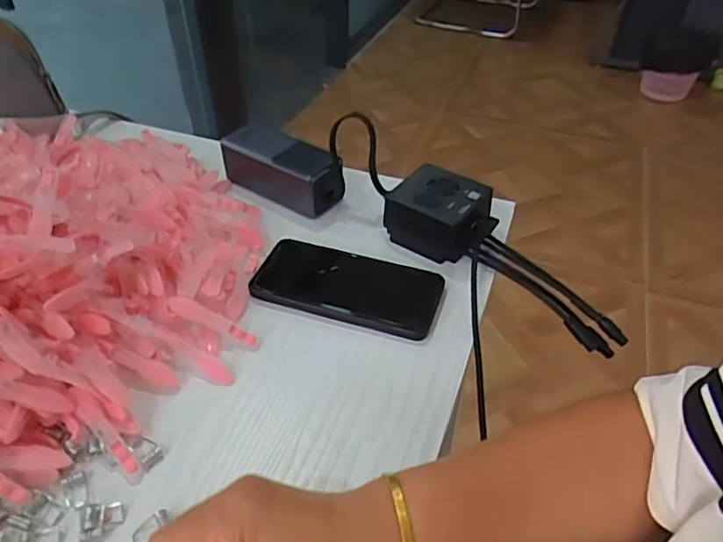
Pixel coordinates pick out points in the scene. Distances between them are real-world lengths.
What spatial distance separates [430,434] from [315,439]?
79 mm

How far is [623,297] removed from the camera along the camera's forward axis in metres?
1.675

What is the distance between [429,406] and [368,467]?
0.214 feet

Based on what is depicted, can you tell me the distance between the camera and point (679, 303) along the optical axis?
5.516 ft

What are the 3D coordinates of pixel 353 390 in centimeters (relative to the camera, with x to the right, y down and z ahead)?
(-0.6, 8.8, 41.5)

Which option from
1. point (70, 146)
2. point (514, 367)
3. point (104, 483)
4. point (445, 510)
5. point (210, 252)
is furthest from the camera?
point (514, 367)

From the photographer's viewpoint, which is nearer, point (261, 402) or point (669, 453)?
point (669, 453)

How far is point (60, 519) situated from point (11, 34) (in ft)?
1.708

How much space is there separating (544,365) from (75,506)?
1256mm

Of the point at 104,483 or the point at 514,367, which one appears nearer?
the point at 104,483

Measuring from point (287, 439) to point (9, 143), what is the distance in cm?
44.2

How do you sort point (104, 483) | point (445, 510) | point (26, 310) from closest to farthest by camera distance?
point (445, 510), point (104, 483), point (26, 310)

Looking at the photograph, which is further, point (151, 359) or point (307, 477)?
point (151, 359)

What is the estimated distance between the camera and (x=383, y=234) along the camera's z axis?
0.556 metres

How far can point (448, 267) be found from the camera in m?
0.520

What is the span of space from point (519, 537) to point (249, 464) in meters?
0.174

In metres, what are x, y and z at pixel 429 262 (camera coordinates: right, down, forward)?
(0.063, -0.008, 0.523)

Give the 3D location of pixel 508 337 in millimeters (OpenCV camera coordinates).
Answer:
(382, 172, 1477)

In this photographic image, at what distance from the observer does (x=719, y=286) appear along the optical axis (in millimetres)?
1785

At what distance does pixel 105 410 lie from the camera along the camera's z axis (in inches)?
14.95

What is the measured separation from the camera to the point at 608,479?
320mm

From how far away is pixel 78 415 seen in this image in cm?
37.8

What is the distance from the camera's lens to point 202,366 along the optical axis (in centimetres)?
42.7
